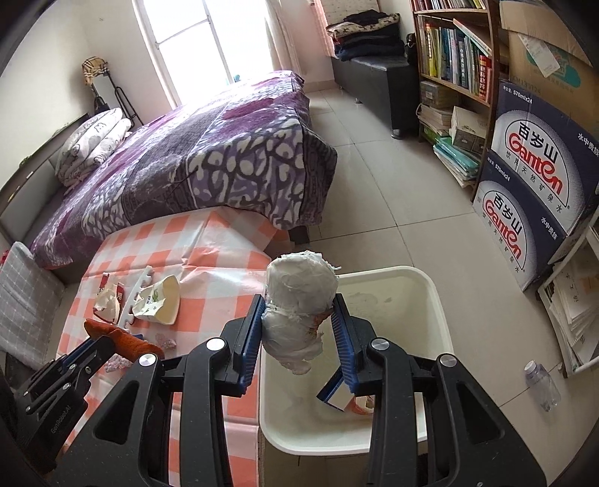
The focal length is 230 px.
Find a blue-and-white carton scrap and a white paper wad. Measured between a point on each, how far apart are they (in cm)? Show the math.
Blue-and-white carton scrap: at (333, 393), depth ~ 38.9 cm
White paper wad: at (296, 300), depth ~ 9.9 cm
Offset in the image plane ~ 28.2 cm
Depth offset = 38.9 - 9.9 = 29.0 cm
Total distance = sqrt(offset in the image plane**2 + depth offset**2) = sqrt(28.2**2 + 29.0**2) = 40.5 cm
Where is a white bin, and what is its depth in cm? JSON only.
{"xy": [431, 285], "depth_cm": 25.9}
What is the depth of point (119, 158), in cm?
95.0
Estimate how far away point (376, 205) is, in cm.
75.0
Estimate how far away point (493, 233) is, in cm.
53.9
